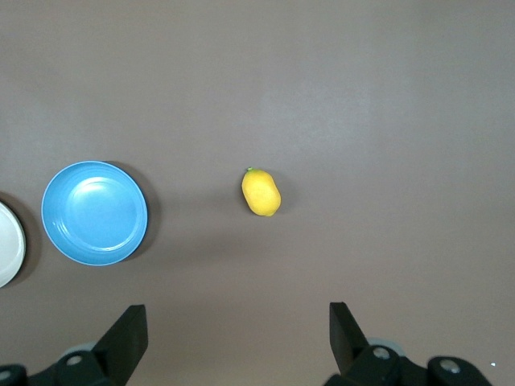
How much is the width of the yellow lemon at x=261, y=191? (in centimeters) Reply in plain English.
Side to side, the width of the yellow lemon at x=261, y=191 is about 6.1 cm.
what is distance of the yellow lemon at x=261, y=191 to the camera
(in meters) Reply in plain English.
In this image, the depth of the yellow lemon at x=261, y=191 is roughly 0.529 m.
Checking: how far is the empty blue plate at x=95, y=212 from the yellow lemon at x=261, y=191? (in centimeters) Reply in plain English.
Between the empty blue plate at x=95, y=212 and the yellow lemon at x=261, y=191, the distance is 32.4 cm.
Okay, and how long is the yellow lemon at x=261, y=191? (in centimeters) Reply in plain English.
Based on the photo, the length of the yellow lemon at x=261, y=191 is estimated at 9.4 cm.
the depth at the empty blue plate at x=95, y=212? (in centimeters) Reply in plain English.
The depth of the empty blue plate at x=95, y=212 is 59.1 cm.
